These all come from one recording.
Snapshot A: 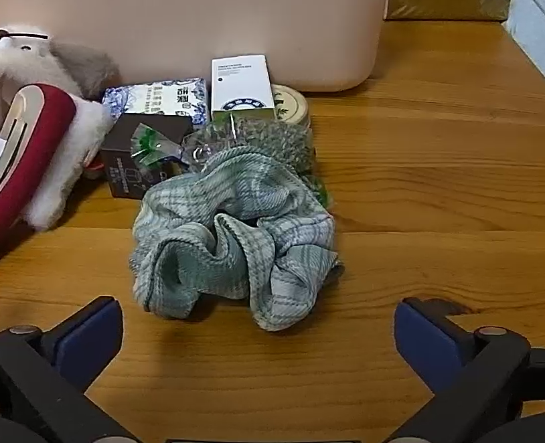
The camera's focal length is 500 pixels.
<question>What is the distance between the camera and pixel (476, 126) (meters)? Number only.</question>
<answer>0.296</answer>
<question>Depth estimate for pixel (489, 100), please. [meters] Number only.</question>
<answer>0.320</answer>
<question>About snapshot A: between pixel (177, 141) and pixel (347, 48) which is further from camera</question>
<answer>pixel (347, 48)</answer>
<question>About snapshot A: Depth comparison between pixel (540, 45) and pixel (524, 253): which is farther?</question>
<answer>pixel (540, 45)</answer>
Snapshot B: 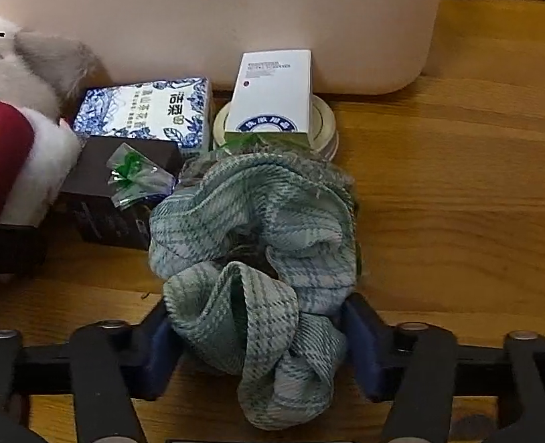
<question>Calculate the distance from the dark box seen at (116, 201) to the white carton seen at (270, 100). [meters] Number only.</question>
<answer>0.072</answer>
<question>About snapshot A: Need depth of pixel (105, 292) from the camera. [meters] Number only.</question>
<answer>0.207</answer>
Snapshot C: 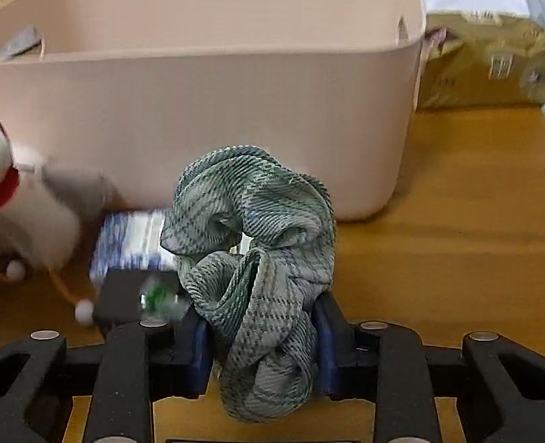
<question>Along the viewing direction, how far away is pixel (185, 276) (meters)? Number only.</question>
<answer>0.127</answer>
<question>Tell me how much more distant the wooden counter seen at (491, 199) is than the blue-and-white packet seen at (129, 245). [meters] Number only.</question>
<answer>0.046</answer>
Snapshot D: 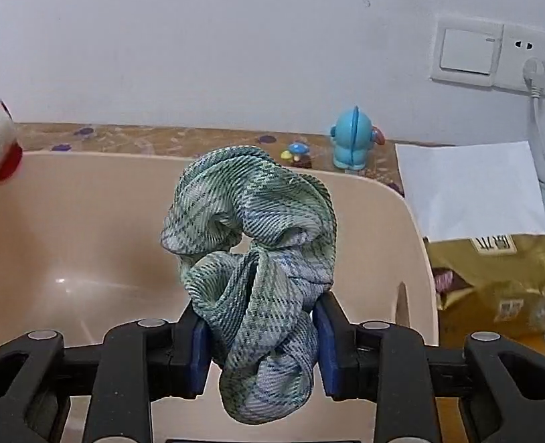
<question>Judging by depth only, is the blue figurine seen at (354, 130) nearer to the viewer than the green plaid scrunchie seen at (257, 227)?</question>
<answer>no</answer>
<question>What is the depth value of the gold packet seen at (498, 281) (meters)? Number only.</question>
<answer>0.319</answer>
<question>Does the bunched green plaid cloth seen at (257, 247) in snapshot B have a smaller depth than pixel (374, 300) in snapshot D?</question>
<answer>yes</answer>
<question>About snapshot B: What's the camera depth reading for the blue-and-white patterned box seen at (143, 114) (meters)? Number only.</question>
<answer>0.215</answer>
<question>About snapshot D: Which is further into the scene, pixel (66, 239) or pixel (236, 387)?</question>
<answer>pixel (66, 239)</answer>
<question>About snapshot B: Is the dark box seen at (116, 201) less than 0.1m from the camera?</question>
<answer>no</answer>
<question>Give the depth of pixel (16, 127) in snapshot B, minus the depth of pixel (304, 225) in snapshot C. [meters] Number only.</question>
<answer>0.040</answer>
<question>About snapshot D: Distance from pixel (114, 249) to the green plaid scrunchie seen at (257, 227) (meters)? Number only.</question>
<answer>0.275</answer>
